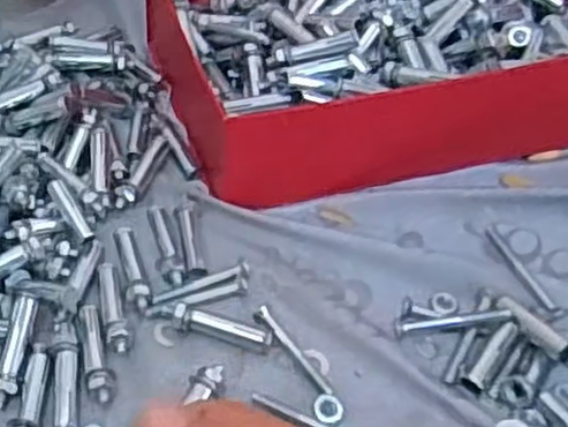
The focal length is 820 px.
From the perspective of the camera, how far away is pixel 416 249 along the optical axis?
47.7cm

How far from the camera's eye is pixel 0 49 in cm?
55.6

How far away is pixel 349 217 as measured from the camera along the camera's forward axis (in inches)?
19.73

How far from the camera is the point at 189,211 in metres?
0.479

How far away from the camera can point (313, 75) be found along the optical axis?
1.584 feet

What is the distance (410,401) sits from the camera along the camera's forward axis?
16.71 inches

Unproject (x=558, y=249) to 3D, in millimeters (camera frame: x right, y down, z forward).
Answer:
(148, 17, 506)

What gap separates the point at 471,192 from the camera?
51.4 centimetres

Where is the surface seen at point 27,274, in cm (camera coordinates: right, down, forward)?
(-13.9, 3.4, 43.8)

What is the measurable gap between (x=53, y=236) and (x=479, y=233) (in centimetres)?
24.2

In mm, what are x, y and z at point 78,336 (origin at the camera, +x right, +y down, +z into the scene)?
(-104, 62, 416)

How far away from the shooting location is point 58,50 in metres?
0.546

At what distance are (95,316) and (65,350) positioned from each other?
2.4cm

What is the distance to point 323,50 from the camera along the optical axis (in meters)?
0.500
